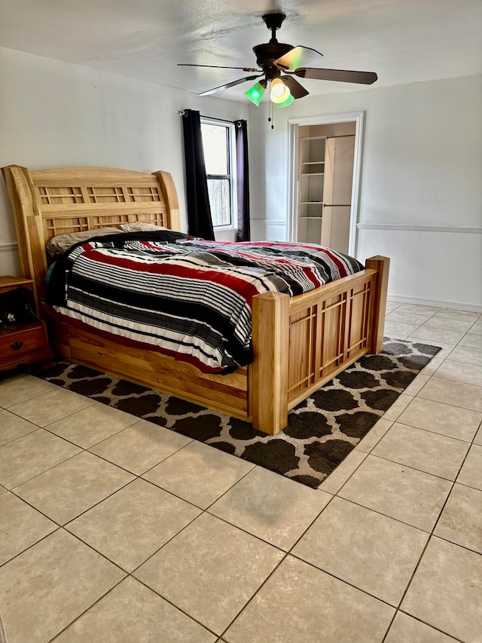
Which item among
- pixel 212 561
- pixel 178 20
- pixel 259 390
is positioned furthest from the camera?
pixel 178 20

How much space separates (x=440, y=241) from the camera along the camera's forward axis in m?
5.19

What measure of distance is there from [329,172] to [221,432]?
530cm

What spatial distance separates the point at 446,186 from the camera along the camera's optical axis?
16.5 feet

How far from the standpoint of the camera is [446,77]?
472 centimetres

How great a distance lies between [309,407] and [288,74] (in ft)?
7.97

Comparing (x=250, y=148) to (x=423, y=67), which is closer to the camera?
(x=423, y=67)

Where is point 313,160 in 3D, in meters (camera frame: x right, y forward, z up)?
(1.15, 7.05, 2.54)

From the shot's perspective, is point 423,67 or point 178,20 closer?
point 178,20

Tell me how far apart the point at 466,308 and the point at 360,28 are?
329 centimetres

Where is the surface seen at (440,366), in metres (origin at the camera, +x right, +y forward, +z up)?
(1.57, 3.52, -0.36)

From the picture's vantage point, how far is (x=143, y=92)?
468 centimetres

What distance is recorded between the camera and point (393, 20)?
3.07m

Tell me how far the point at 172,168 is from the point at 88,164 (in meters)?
1.15

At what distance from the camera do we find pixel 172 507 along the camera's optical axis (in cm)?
198

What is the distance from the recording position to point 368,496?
204cm

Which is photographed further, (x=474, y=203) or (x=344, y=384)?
(x=474, y=203)

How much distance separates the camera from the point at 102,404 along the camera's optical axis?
2969 millimetres

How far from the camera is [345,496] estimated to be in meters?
2.04

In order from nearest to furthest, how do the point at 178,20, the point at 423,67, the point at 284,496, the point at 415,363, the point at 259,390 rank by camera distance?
the point at 284,496
the point at 259,390
the point at 178,20
the point at 415,363
the point at 423,67

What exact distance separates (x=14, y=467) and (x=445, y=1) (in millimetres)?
3651

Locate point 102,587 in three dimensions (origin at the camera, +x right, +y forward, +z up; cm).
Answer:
(-49, 159, -94)

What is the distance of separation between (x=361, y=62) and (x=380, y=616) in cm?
426
